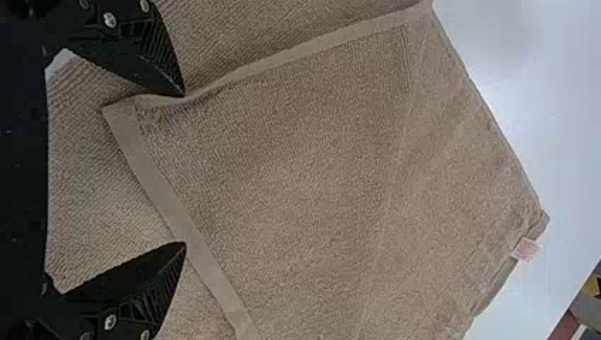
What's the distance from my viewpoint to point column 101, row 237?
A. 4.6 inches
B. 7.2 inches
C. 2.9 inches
B
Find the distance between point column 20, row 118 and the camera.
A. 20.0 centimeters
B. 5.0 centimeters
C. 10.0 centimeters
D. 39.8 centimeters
C
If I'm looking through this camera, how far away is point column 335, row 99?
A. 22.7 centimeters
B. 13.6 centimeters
A
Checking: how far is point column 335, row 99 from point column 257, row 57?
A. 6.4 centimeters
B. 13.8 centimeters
A
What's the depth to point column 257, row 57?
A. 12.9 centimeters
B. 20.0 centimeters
B
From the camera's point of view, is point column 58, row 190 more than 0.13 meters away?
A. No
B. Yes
B
